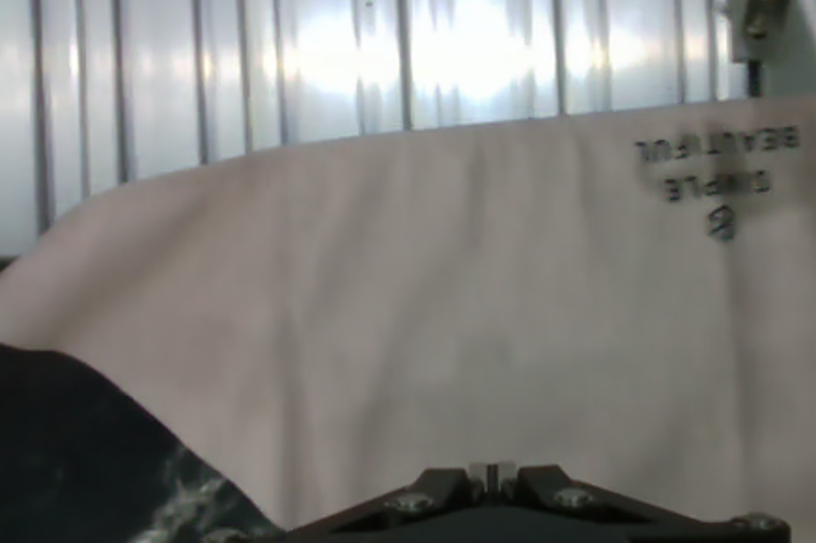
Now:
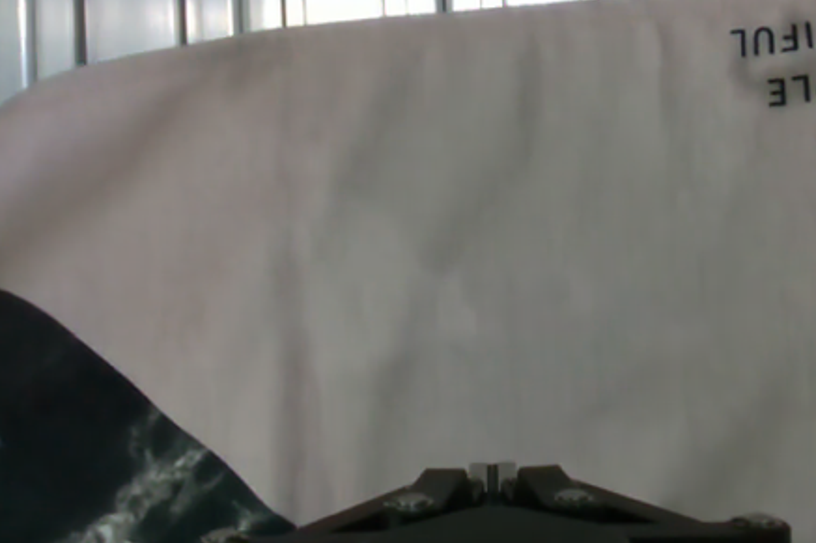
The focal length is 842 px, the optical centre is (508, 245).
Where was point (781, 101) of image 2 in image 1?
[676, 197]
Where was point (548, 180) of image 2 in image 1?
[492, 260]
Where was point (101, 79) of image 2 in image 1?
[141, 191]
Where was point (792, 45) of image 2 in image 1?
[684, 153]
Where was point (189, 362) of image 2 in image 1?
[209, 409]
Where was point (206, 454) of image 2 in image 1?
[224, 482]
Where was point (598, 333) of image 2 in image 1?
[533, 382]
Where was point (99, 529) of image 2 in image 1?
[140, 542]
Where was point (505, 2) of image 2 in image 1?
[458, 124]
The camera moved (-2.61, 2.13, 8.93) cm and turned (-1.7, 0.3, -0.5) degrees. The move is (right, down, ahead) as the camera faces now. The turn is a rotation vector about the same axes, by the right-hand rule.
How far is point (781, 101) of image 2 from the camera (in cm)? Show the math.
In image 1: (676, 197)
Lens distortion: small
With the camera's turn undone = (676, 197) rotated by (1.7, -0.3, 0.5) degrees = (672, 173)
Parallax in x = 672 - 781 = -109 px
Pixels from centre = 672 - 508 = 164 px
Depth = (focal length × move right - pixels from centre × move ahead) / parallax = (842 × (-2.61) - 164 × 8.93) / (-109) = (-2197.62 - 1464.52) / (-109) = -3662.14 / (-109) = 33.6 cm
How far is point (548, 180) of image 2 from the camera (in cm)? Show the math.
In image 1: (492, 260)
Lens distortion: small
With the camera's turn undone = (492, 260) rotated by (1.7, -0.3, 0.5) degrees = (488, 235)
Parallax in x = 488 - 548 = -60 px
Pixels from centre = 488 - 508 = -20 px
Depth = (focal length × move right - pixels from centre × move ahead) / parallax = (842 × (-2.61) - (-20) × 8.93) / (-60) = (-2197.62 - (-178.6)) / (-60) = -2019.02 / (-60) = 33.7 cm
